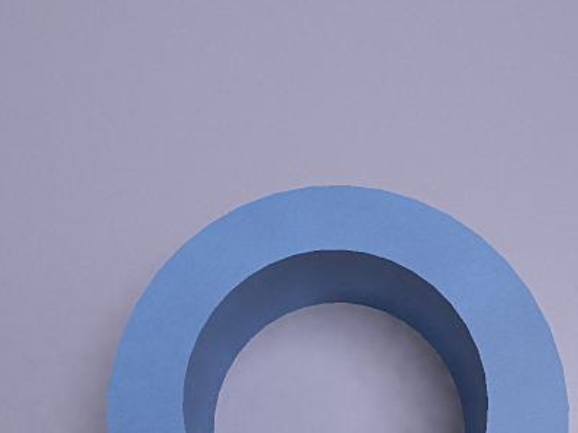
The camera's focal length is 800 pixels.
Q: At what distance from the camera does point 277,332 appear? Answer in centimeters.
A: 26 cm
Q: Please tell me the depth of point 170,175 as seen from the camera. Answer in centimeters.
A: 28 cm
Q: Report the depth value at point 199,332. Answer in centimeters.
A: 21 cm
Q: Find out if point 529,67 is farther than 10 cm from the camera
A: Yes
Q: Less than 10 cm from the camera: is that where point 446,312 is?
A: No
